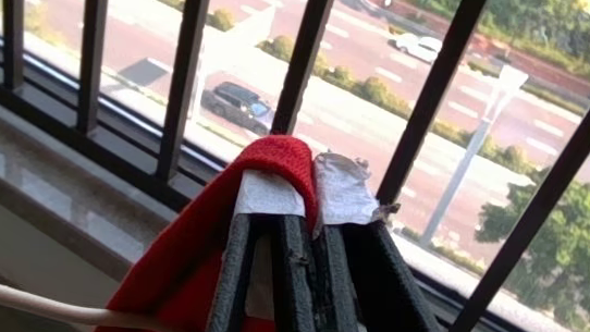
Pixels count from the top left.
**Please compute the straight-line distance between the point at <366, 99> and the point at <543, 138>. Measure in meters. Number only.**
0.182

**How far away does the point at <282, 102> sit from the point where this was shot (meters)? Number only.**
0.793

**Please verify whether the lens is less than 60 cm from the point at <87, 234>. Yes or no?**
No

